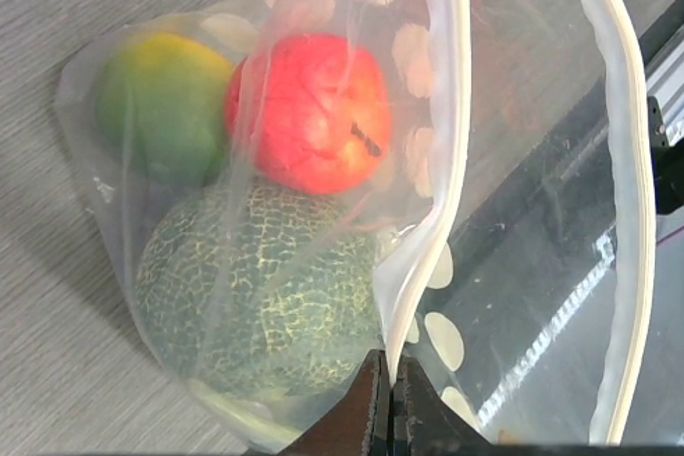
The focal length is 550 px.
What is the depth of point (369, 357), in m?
0.138
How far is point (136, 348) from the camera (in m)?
0.309
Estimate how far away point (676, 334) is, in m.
0.686
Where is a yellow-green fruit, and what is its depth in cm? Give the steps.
Pixel: (161, 98)
Edge pixels: (153, 178), (169, 34)
Size in the image = sqrt((169 - 153)**2 + (178 - 34)**2) = 145 px
Actual size ~ 7.5 cm
Distance from the camera = focal length * actual size / size in the image = 550 * 7.5 / 145 = 28.4 cm
